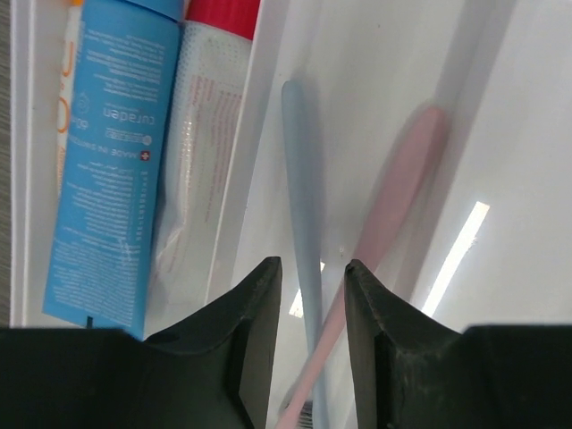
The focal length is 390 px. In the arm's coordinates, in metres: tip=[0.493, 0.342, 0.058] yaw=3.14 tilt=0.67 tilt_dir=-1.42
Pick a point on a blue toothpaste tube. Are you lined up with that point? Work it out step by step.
Blue toothpaste tube: pixel (129, 40)
Spot straight below the gripper: (319, 243)
Offset right in the image: about -0.054 m
Offset up in the image: about 0.080 m
Image right, in the arm's axes = (cos(yaw), sin(yaw)) = (cos(3.14), sin(3.14)) = (-1.000, 0.002)
Image up, in the arm's axes = (-sin(yaw), cos(yaw)) = (-0.002, -1.000)
Move = offset right * image right + offset up * image up = -0.054 * (-1.000, 0.002) + 0.080 * (-0.002, -1.000) = (0.054, -0.080) m
New position = tip + move = (0.493, 0.342) + (0.054, -0.080) = (0.547, 0.262) m
Distance to move = sqrt(0.054^2 + (-0.080)^2) = 0.097 m
Lined up (within 0.02 m)? 0.097 >= 0.02, so no
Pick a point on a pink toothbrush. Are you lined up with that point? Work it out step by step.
Pink toothbrush: pixel (421, 147)
Spot straight below the gripper: (319, 243)
Offset right in the image: about 0.044 m
Offset up in the image: about 0.044 m
Image right, in the arm's axes = (cos(yaw), sin(yaw)) = (cos(3.14), sin(3.14)) = (-1.000, 0.002)
Image up, in the arm's axes = (-sin(yaw), cos(yaw)) = (-0.002, -1.000)
Move = offset right * image right + offset up * image up = 0.044 * (-1.000, 0.002) + 0.044 * (-0.002, -1.000) = (-0.044, -0.044) m
New position = tip + move = (0.493, 0.342) + (-0.044, -0.044) = (0.449, 0.298) m
Distance to move = sqrt((-0.044)^2 + (-0.044)^2) = 0.062 m
Lined up (within 0.02 m)? 0.062 >= 0.02, so no
